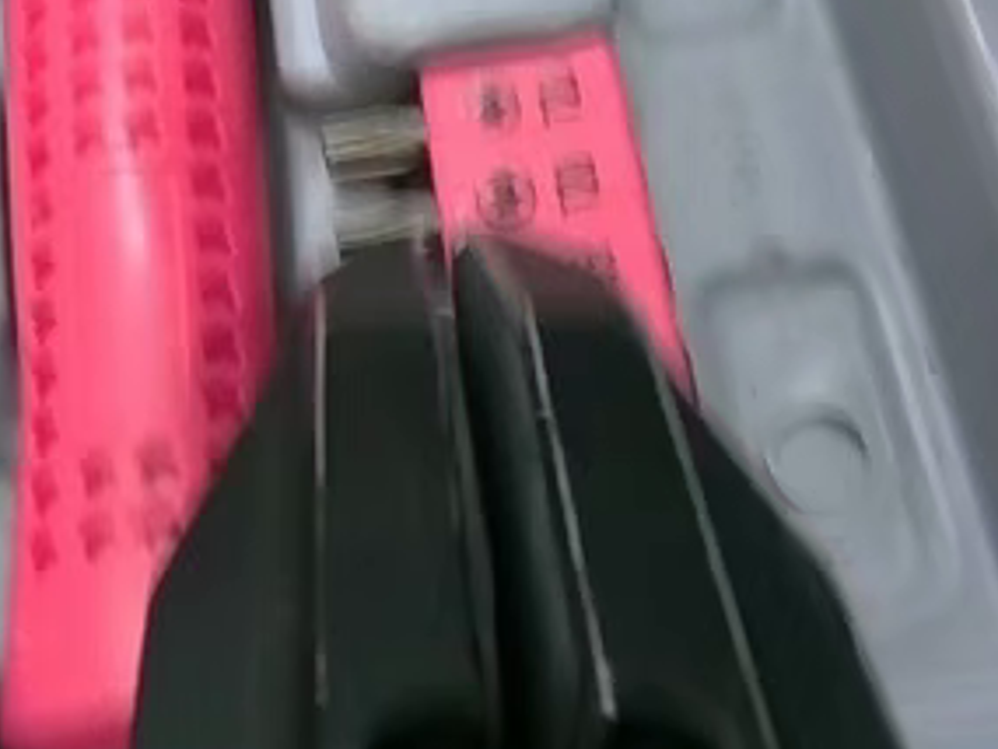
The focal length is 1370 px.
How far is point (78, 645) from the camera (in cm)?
8.9
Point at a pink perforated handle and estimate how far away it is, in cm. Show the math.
Location: (138, 176)
Edge pixels: (12, 226), (264, 228)
Apparent size = sqrt((264 - 12)^2 + (228 - 226)^2) = 252 px
Actual size: about 2.0 cm
Distance = focal length * actual size / apparent size = 1370 * 2.0 / 252 = 10.9 cm
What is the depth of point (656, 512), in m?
0.06
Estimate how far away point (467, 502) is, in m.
0.07
